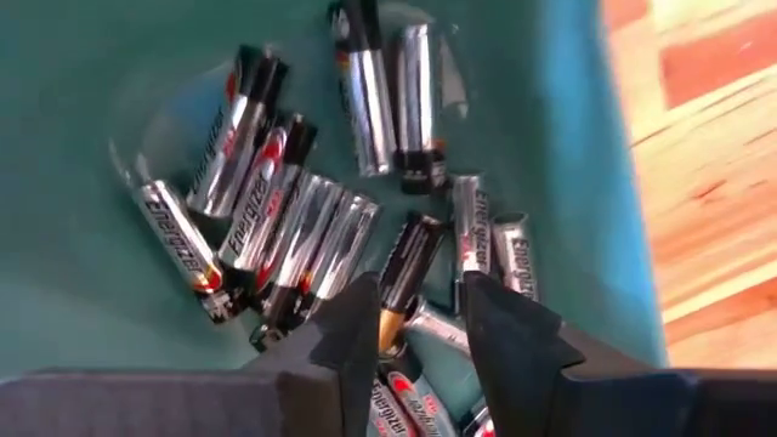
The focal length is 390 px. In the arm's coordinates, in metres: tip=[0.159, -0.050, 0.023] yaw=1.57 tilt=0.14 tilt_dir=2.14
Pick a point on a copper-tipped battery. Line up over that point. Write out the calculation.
Copper-tipped battery: pixel (419, 238)
Spot straight below the gripper: (418, 270)
Offset right in the image ≈ 0.001 m
Offset up in the image ≈ 0.010 m
Image right, in the arm's axes = (cos(yaw), sin(yaw)) = (cos(1.57), sin(1.57)) = (0.001, 1.000)
Image up, in the arm's axes = (-sin(yaw), cos(yaw)) = (-1.000, 0.001)
Move = offset right × image right + offset up × image up = 0.001 × (0.001, 1.000) + 0.010 × (-1.000, 0.001) = (-0.010, 0.001) m
Goal = tip + move = (0.159, -0.050) + (-0.010, 0.001) = (0.149, -0.049) m
Distance to move = √((-0.010)² + 0.001²) = 0.010 m
Lined up before the move (within 0.02 m)? 0.010 < 0.02, so yes
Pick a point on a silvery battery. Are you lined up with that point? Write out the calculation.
Silvery battery: pixel (160, 202)
Spot straight below the gripper: (418, 270)
Offset right in the image ≈ -0.076 m
Offset up in the image ≈ 0.023 m
Image right, in the arm's axes = (cos(yaw), sin(yaw)) = (cos(1.57), sin(1.57)) = (0.001, 1.000)
Image up, in the arm's axes = (-sin(yaw), cos(yaw)) = (-1.000, 0.001)
Move = offset right × image right + offset up × image up = -0.076 × (0.001, 1.000) + 0.023 × (-1.000, 0.001) = (-0.023, -0.076) m
Goal = tip + move = (0.159, -0.050) + (-0.023, -0.076) = (0.136, -0.126) m
Distance to move = √((-0.023)² + (-0.076)²) = 0.079 m
Lined up (within 0.02 m)? 0.079 ≥ 0.02, so no
